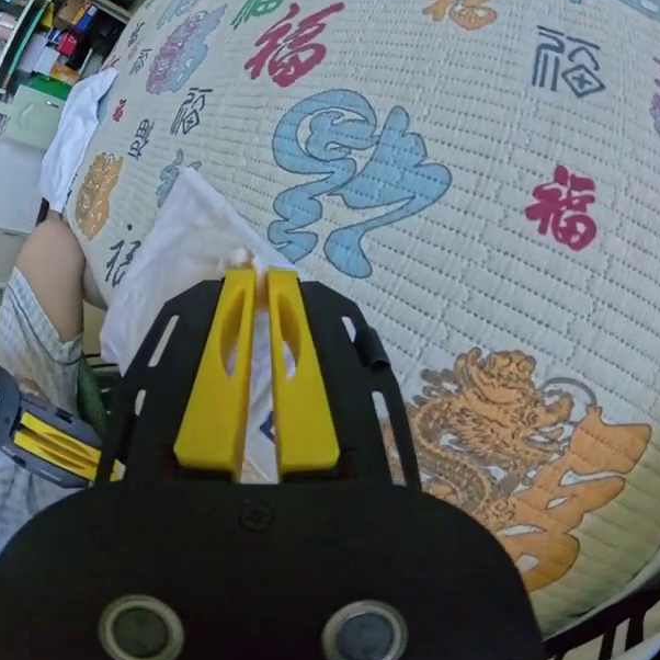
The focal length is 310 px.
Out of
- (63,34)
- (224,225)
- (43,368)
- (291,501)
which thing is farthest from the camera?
(63,34)

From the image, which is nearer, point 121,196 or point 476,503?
point 476,503

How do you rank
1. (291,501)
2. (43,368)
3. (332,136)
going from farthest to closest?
(43,368) > (332,136) > (291,501)

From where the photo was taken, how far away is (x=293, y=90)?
0.719 ft

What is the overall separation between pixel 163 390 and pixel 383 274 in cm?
15.9

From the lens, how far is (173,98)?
0.978 ft

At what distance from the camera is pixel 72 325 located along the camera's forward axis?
43.1 centimetres

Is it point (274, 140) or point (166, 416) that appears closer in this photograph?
point (166, 416)

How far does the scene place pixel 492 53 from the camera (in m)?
0.15

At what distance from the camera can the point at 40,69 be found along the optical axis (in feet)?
3.02

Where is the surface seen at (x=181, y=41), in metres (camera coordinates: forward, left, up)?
(0.298, 0.206, 0.443)

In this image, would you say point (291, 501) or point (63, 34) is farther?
point (63, 34)

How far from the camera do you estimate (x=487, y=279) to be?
171 mm

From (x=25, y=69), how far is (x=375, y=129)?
2.58 m

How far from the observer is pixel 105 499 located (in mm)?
43

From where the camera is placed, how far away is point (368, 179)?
0.650 ft

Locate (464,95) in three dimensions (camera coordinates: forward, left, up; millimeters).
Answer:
(164, -102, 149)

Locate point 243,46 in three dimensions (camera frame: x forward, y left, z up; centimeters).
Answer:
(24.4, 8.0, 31.9)

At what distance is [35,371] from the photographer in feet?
1.11

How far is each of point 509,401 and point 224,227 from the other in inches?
9.88

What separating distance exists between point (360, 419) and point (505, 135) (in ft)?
0.64

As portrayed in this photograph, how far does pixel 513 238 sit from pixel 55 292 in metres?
0.67

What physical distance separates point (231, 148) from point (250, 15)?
204 millimetres
